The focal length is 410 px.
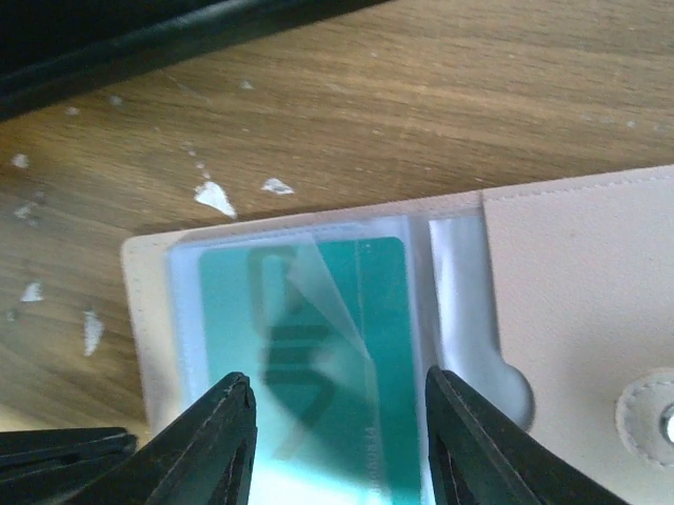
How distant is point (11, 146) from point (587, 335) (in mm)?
177

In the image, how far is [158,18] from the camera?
83 millimetres

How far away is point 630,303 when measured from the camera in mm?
99

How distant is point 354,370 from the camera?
0.105 m

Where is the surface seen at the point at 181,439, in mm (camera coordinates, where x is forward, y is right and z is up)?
(64, -25, -29)

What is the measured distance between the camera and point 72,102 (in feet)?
0.411

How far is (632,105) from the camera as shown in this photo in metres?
0.098

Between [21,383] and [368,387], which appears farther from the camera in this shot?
[21,383]

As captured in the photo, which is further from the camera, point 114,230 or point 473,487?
point 114,230

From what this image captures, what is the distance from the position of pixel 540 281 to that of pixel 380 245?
4.1 cm

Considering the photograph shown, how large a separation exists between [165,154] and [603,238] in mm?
120

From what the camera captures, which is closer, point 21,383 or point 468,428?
point 468,428

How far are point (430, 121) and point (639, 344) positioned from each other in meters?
0.076

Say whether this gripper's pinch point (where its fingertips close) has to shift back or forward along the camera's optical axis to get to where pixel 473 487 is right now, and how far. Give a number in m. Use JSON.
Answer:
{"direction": "back", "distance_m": 0.026}

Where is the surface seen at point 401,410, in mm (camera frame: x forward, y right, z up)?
(103, 16, -39)

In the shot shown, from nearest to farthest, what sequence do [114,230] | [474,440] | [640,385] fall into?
[474,440] → [640,385] → [114,230]

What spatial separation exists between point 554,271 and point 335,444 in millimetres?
71

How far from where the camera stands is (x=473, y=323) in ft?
0.348

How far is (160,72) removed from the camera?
11.9 centimetres

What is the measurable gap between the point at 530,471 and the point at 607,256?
0.218ft

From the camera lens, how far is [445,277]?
0.349 ft

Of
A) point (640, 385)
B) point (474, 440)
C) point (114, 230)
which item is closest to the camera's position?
point (474, 440)

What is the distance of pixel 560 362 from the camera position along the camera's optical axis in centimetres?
10.3

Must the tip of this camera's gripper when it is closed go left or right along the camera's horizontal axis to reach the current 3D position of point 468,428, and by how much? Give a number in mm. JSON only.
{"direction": "right", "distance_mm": 22}

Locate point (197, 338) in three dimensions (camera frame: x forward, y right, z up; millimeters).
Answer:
(118, -41, -24)

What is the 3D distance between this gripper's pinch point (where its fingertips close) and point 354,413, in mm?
14

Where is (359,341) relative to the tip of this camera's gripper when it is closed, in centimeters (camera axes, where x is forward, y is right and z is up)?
(0.9, 0.5, 1.1)
